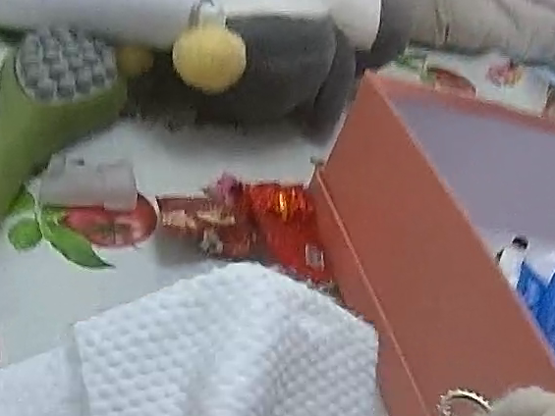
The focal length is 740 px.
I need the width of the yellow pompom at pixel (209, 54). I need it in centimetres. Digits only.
5.4
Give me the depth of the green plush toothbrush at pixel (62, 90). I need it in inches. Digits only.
19.9
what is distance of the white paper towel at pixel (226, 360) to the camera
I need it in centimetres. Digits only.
17.1
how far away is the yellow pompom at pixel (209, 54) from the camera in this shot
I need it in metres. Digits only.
0.516
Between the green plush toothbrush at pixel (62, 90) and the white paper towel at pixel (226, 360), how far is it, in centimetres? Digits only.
38.8
